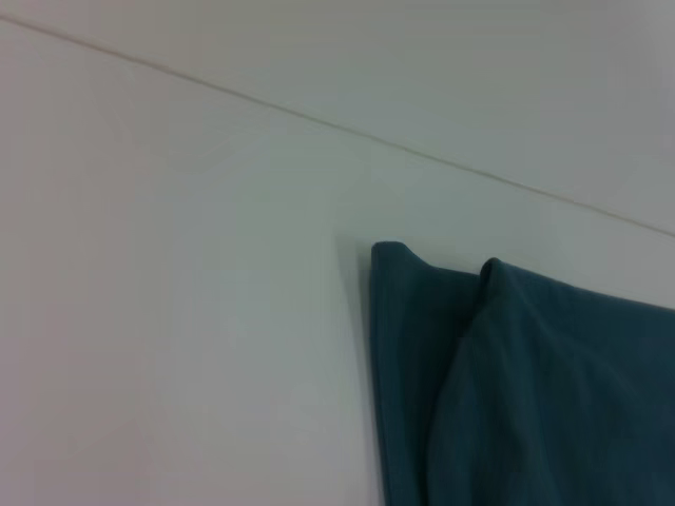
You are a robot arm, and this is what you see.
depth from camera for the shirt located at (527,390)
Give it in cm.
24.2
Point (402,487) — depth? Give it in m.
0.212
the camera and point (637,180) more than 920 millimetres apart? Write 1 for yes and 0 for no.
0
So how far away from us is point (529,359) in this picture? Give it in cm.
24.9
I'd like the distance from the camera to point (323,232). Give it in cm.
26.6
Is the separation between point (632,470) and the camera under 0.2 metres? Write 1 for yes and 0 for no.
0
